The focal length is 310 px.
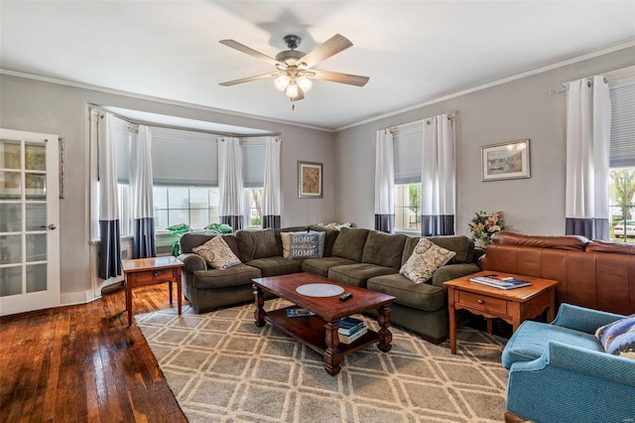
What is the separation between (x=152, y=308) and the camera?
12.6 feet

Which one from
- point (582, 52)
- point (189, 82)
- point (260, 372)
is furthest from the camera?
point (189, 82)

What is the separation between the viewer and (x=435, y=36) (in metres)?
2.82

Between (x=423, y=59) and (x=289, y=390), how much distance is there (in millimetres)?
3299

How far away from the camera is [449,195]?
4355 mm

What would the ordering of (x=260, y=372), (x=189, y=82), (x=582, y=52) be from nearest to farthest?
(x=260, y=372), (x=582, y=52), (x=189, y=82)

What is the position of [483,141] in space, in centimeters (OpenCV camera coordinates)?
(215, -91, 406)

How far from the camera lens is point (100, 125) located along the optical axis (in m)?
4.21

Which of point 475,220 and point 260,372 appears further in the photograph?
point 475,220

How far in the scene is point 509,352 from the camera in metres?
1.76

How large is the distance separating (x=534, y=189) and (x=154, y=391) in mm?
4169

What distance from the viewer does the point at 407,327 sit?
10.0ft

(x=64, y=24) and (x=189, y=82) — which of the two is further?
(x=189, y=82)

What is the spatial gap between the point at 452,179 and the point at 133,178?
4.79 meters

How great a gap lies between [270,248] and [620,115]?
4.29 meters

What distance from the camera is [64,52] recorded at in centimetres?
308

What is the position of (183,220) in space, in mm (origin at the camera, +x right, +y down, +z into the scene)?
(-2391, 168, 5578)

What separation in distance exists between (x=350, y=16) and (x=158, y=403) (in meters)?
3.12

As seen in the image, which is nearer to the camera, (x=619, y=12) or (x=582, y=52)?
(x=619, y=12)

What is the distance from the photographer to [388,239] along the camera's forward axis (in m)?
4.09

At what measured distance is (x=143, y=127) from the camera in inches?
195

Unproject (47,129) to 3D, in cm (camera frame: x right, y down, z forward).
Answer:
(-326, -99, 378)

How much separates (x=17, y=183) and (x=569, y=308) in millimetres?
5459
